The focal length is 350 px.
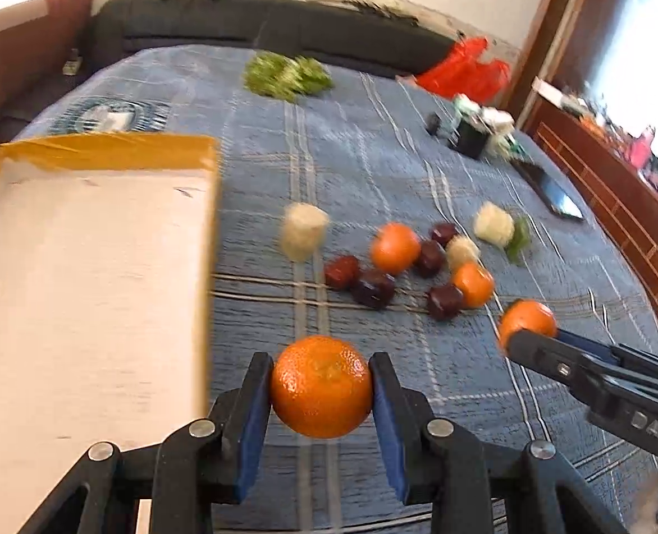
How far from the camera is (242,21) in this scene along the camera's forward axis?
1.134 metres

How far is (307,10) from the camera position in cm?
116.1

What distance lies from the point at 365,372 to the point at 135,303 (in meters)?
0.150

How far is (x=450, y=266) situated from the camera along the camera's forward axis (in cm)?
27.5

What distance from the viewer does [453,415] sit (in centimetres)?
18.4

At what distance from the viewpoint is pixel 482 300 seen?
9.33 inches

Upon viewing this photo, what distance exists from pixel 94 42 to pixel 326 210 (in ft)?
5.167

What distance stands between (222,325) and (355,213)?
0.517 ft

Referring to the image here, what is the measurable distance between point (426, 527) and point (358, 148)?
35.8 centimetres

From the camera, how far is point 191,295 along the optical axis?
0.650 feet

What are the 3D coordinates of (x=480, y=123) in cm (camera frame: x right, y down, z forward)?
(22.9, -21.8, 45.4)

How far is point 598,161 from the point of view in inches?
33.68

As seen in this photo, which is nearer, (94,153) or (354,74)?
(94,153)

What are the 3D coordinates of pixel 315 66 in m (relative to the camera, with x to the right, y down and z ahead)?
(-0.021, -0.338, 0.511)

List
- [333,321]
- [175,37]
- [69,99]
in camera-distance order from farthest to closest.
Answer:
[175,37], [69,99], [333,321]

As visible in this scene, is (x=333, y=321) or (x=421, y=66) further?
(x=421, y=66)

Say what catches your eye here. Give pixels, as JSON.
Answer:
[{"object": "blue plaid bedspread", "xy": [435, 164]}]

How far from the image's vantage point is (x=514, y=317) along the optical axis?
16.5 cm
